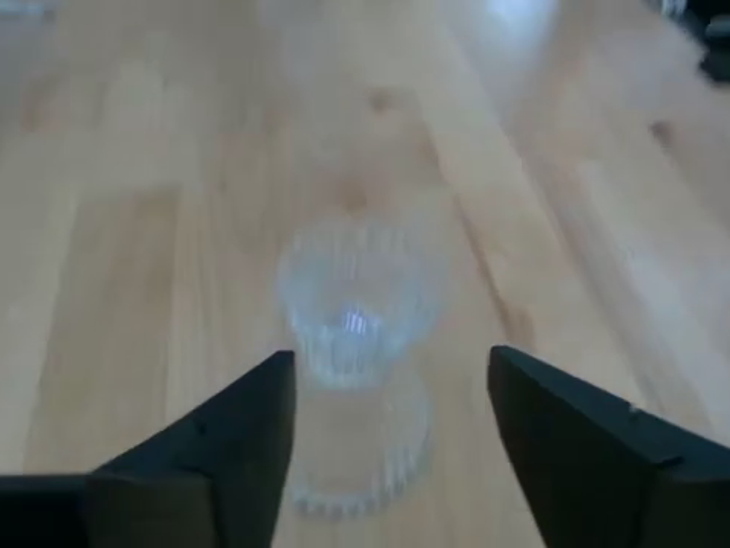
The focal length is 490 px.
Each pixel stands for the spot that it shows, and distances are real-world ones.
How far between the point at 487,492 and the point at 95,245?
19.5 cm

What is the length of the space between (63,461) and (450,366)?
0.481 ft

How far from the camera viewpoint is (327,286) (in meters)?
0.217

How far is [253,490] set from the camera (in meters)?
0.073

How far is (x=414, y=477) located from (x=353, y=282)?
85 millimetres

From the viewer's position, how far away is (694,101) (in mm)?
334

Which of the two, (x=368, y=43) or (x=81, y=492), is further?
(x=368, y=43)

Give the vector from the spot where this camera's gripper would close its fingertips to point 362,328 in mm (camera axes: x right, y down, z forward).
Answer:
(-6, 2, 95)

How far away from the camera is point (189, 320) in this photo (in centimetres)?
20.2

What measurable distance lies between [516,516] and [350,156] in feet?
0.621

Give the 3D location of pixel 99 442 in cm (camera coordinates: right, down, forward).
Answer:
(-9.4, 6.0, 16.9)

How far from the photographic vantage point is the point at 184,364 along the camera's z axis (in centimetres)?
19.0

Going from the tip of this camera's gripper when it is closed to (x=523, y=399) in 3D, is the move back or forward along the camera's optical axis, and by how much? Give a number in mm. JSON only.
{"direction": "back", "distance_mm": 19}

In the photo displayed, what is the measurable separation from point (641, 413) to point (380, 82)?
0.282 m

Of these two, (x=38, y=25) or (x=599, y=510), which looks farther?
(x=38, y=25)

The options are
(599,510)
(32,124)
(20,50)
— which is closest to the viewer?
(599,510)

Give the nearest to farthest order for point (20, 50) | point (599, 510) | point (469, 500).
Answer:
1. point (599, 510)
2. point (469, 500)
3. point (20, 50)

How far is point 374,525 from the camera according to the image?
0.162 m

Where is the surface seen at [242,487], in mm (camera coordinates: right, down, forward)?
(-17, 30, 68)

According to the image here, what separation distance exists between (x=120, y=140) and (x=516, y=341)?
228 millimetres

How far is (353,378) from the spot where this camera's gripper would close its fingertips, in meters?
0.083

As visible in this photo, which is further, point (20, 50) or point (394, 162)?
point (20, 50)

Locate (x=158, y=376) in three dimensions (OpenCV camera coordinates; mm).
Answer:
(-80, 40, 186)

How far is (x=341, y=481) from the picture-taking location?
0.556ft

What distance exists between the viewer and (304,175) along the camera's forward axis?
0.850ft

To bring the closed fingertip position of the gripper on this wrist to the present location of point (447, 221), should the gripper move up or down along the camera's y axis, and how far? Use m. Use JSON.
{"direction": "up", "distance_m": 0.046}

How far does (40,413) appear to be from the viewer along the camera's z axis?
0.173 meters
